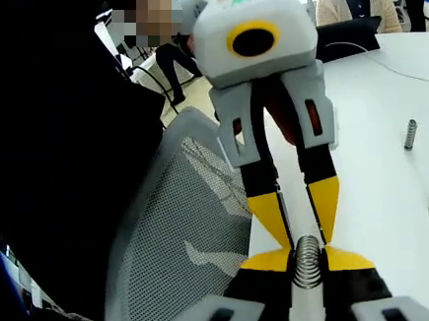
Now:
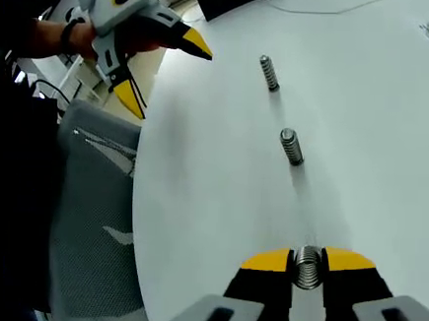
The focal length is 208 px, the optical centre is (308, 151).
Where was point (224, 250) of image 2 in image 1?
hidden
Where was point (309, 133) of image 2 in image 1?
out of view
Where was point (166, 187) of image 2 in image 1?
[304, 221]
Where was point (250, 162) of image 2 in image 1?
[397, 208]
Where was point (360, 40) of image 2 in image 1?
out of view
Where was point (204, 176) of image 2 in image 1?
[352, 216]
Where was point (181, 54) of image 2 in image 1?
hidden
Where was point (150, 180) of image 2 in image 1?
hidden
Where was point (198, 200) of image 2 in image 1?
[346, 236]
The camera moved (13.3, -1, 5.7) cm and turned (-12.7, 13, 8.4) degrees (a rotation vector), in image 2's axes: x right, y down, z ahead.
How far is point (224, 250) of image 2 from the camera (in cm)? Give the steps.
Match in image 1: hidden, so can't triangulate
Depth by eye ≈ 19.3 cm
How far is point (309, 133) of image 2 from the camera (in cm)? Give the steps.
Match in image 1: out of view, so can't triangulate
Depth by eye ≈ 24.5 cm
